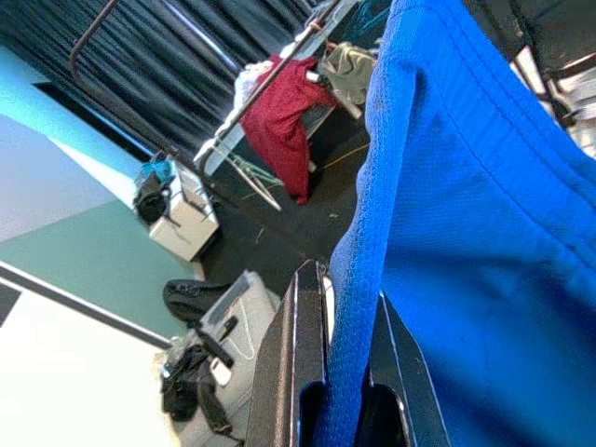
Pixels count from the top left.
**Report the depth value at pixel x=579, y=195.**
Somewhere near 12.2 cm.

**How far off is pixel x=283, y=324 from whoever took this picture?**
Approximately 7.7 cm.

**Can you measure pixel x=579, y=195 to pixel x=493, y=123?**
roughly 4.3 cm

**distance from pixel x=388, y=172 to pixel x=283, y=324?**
Best guess: 3.7 cm.

